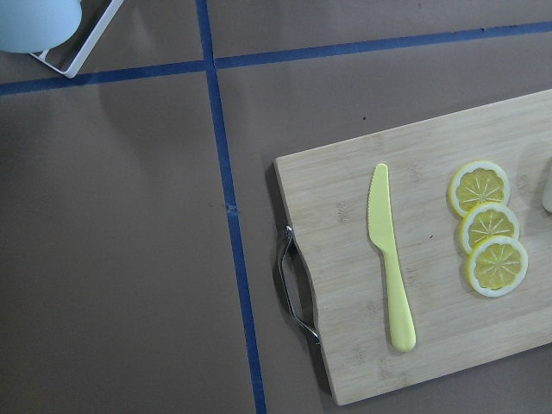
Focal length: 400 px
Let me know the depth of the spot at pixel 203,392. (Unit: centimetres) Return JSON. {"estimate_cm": 37.2}
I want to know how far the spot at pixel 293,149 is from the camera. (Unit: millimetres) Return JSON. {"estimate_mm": 375}
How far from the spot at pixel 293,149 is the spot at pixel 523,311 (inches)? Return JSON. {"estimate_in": 10.7}
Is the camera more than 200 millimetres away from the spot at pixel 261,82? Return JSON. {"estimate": true}
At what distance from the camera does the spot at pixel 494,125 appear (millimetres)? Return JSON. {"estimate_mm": 378}
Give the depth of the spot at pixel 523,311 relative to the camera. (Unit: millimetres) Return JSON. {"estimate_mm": 388}
